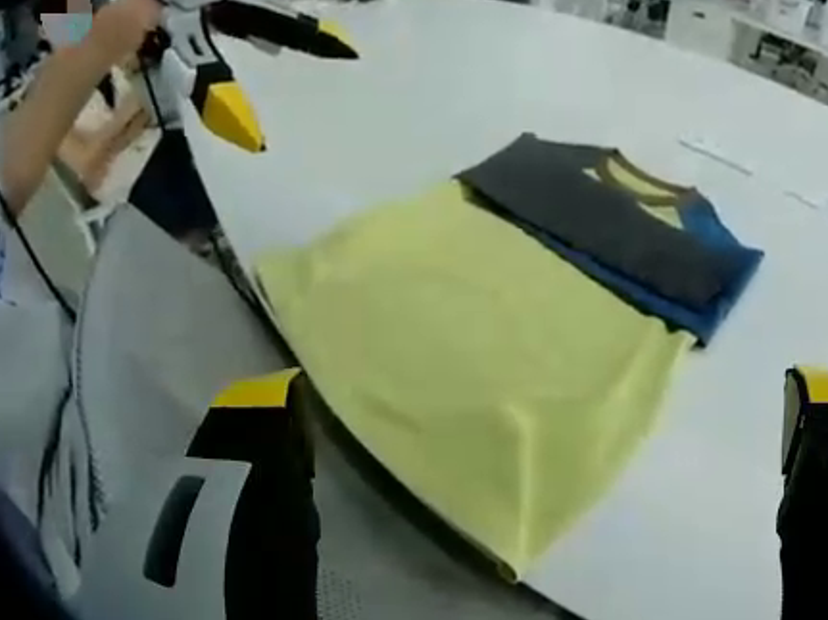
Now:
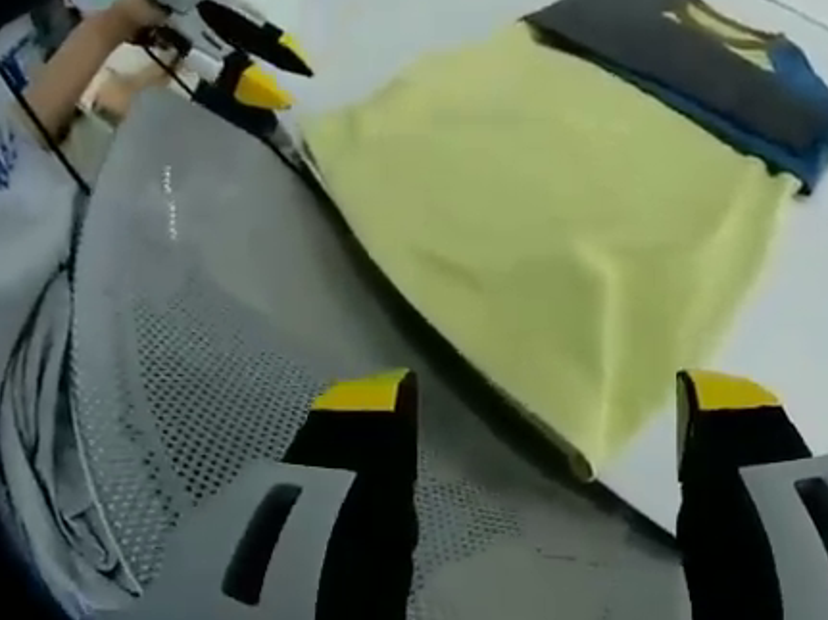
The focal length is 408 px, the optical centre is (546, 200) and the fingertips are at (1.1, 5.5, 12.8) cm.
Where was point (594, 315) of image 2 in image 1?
[513, 455]
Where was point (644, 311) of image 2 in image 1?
[553, 454]
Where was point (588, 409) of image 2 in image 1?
[510, 530]
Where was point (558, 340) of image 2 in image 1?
[482, 474]
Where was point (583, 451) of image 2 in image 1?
[507, 560]
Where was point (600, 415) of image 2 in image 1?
[520, 535]
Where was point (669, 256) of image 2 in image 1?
[575, 409]
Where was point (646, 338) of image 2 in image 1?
[555, 475]
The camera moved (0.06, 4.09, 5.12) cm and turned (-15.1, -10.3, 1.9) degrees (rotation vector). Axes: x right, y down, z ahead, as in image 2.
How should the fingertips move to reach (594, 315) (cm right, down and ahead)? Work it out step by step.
In image 1: (513, 455)
Lens distortion: too large to triangulate
Depth ≈ 20.7 cm
Right of the camera ≈ 2.5 cm
Down from the camera ≈ 6.0 cm
From the fingertips = (right, down, depth) − fingertips = (2.5, 6.0, 20.7) − (1.1, 5.5, 12.8) = (1.4, 0.5, 7.9) cm
Between the fingers? no
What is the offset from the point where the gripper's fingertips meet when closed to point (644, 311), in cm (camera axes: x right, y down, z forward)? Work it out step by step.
In image 1: (553, 454)
Lens distortion: too large to triangulate
Depth ≈ 20.7 cm
Right of the camera ≈ 5.2 cm
Down from the camera ≈ 5.9 cm
From the fingertips = (right, down, depth) − fingertips = (5.2, 5.9, 20.7) − (1.1, 5.5, 12.8) = (4.1, 0.4, 7.9) cm
Between the fingers? no
